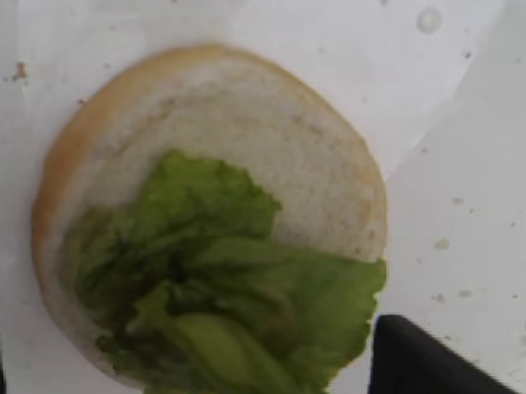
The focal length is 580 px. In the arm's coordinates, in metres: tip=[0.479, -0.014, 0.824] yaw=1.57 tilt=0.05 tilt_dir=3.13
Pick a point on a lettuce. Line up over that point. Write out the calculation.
Lettuce: at (209, 309)
Where the gripper would land: (186, 358)
Offset right in the image: about 0.005 m
Offset up in the image: about 0.006 m
Image right, in the arm's axes = (cos(yaw), sin(yaw)) = (cos(1.57), sin(1.57)) = (0.001, 1.000)
Image up, in the arm's axes = (-sin(yaw), cos(yaw)) = (-1.000, 0.001)
Move = offset right * image right + offset up * image up = 0.005 * (0.001, 1.000) + 0.006 * (-1.000, 0.001) = (-0.006, 0.005) m
Target = tip + move = (0.479, -0.014) + (-0.006, 0.005) = (0.473, -0.009) m
Length of the move = sqrt((-0.006)^2 + 0.005^2) = 0.008 m
Lined up before moving (within 0.02 m)? 0.008 < 0.02, so yes
